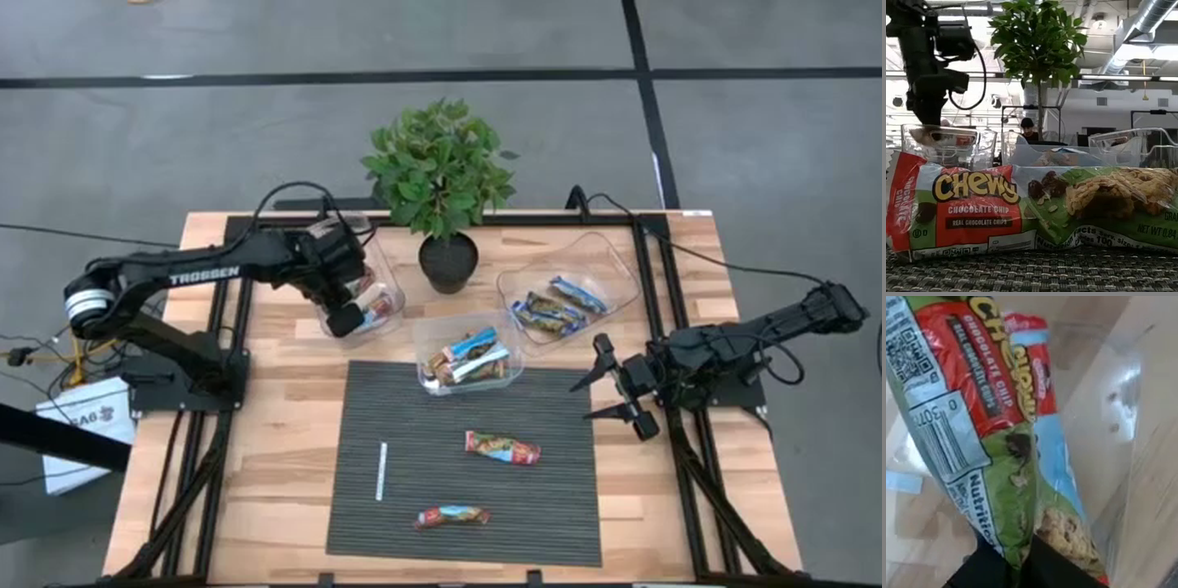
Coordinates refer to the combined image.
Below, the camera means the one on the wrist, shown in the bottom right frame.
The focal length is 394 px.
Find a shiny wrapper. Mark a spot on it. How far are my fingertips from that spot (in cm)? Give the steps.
Where the fingertips would meet: pixel (1015, 553), depth ≈ 11.0 cm
Shiny wrapper: pixel (976, 421), depth ≈ 8.3 cm
Ahead = object depth − fingertip depth = 8.3 − 11.0 = -2.7 cm
Right of the fingertips ≈ -1.1 cm
Down from the fingertips ≈ -3.3 cm
Straight-line distance = √(ahead² + right² + down²) = √((-2.7)² + (-1.1)² + (-3.3)²) = 4.4 cm
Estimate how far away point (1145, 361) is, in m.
0.20
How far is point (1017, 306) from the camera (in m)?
0.20
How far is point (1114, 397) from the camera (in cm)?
19.9
